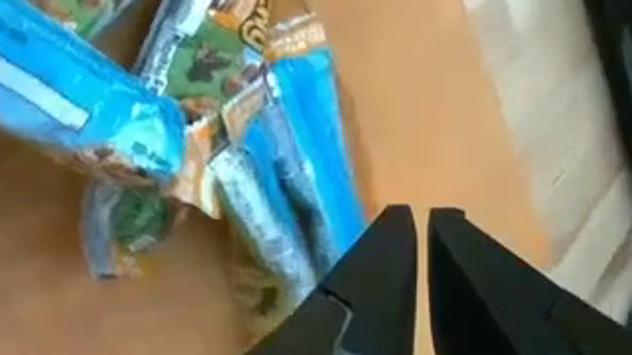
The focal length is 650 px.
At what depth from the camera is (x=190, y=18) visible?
0.653ft

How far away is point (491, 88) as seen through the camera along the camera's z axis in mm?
348

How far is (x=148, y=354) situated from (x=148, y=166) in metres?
0.093

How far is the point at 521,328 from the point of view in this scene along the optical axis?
6.6 centimetres

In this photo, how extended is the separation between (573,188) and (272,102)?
0.269m

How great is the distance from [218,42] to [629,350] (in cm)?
16.6

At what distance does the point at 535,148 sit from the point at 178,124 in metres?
0.273

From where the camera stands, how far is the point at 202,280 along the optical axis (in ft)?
0.772

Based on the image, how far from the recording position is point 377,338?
64 millimetres

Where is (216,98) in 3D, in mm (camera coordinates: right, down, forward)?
(-31, -25, 205)

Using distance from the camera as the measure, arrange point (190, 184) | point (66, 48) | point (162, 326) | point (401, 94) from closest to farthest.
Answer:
point (66, 48), point (190, 184), point (162, 326), point (401, 94)

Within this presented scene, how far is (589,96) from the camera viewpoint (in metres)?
0.419

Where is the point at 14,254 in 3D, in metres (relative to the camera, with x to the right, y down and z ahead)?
(-0.086, 0.022, 0.194)

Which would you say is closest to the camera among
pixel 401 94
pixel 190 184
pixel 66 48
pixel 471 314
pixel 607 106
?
pixel 471 314

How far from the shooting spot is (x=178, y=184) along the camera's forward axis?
17.8cm

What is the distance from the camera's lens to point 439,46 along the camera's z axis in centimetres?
31.7

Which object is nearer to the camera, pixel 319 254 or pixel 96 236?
pixel 96 236

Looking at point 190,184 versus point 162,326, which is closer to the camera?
point 190,184

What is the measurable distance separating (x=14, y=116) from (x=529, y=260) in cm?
31.5

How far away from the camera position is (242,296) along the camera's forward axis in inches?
9.37

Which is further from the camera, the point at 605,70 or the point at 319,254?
the point at 605,70

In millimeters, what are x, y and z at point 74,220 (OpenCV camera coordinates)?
(-73, 13, 204)

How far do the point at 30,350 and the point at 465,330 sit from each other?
161mm
